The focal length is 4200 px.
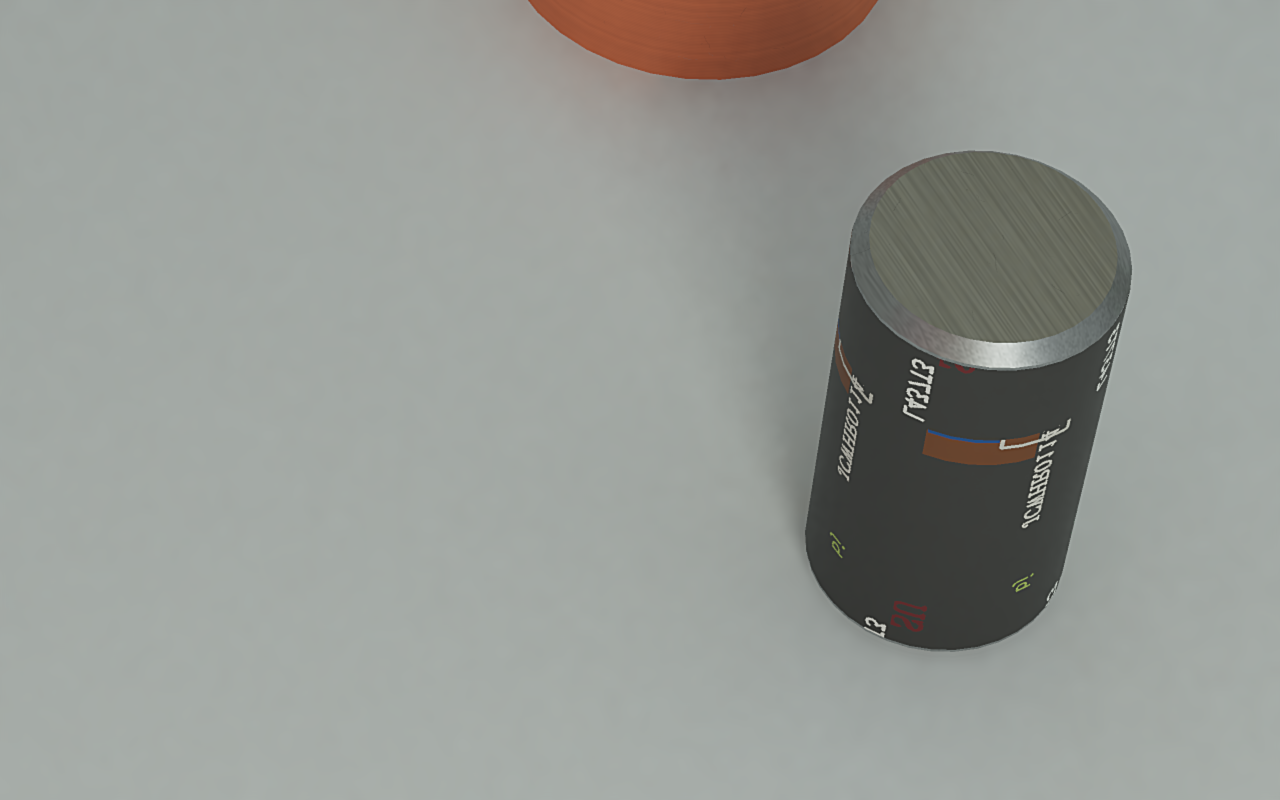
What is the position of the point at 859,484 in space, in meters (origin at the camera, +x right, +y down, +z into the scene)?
(0.053, 0.020, 1.011)

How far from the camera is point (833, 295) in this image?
1.121m

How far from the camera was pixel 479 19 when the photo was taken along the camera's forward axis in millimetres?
1175

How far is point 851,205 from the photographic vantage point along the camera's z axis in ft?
3.742

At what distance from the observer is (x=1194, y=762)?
1035mm

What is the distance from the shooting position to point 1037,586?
1.040 m

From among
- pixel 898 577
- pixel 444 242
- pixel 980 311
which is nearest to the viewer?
pixel 980 311

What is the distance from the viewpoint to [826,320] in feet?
3.659

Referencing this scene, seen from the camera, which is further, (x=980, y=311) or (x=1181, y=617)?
(x=1181, y=617)

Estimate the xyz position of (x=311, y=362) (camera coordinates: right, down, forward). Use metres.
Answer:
(-0.086, -0.010, 1.096)

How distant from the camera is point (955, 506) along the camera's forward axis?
999 mm

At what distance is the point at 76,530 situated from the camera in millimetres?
1058

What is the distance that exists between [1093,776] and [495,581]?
15.7 cm

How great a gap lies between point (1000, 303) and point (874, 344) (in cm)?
3.1

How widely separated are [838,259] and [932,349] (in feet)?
0.567

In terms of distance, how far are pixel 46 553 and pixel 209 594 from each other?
0.141 ft

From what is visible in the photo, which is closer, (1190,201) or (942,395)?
(942,395)
